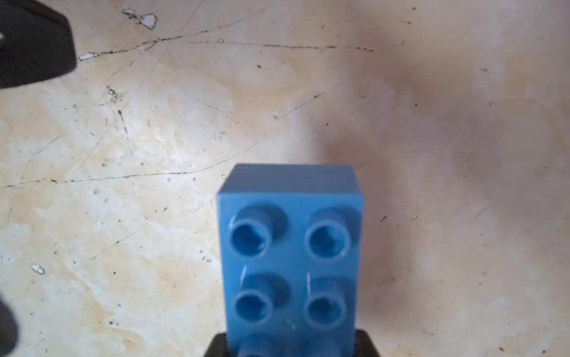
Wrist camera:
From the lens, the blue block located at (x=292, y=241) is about 74 millimeters away.
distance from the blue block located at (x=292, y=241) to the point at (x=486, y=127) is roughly 124 millimeters
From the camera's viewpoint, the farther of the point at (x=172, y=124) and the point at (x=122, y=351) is the point at (x=122, y=351).
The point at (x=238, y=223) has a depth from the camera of 70 millimeters.
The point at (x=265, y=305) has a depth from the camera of 78 millimeters.
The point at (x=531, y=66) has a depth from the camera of 143 millimeters.
